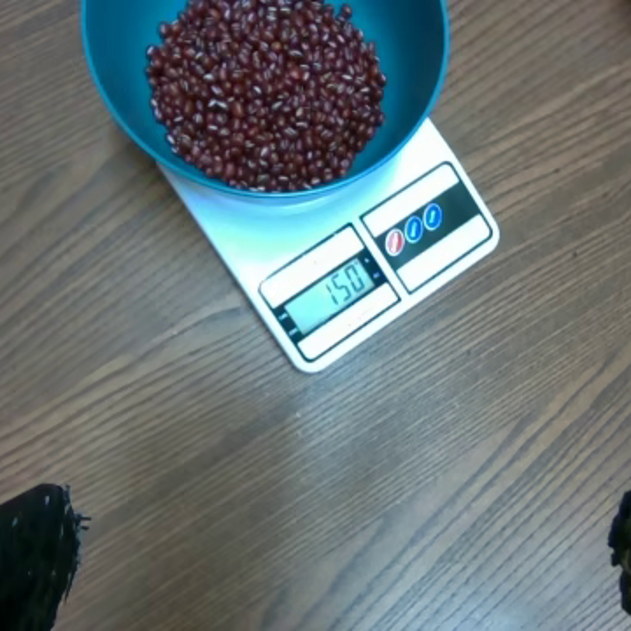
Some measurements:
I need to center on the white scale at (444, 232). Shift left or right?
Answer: right
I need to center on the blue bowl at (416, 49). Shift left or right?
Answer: right
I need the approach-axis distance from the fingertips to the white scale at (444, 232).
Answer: 264 mm
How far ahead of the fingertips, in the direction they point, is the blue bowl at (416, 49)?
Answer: 256 mm
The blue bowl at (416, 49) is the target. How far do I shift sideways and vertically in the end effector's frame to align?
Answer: right 32 mm; up 67 mm
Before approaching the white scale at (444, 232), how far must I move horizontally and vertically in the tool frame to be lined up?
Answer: right 55 mm; down 34 mm
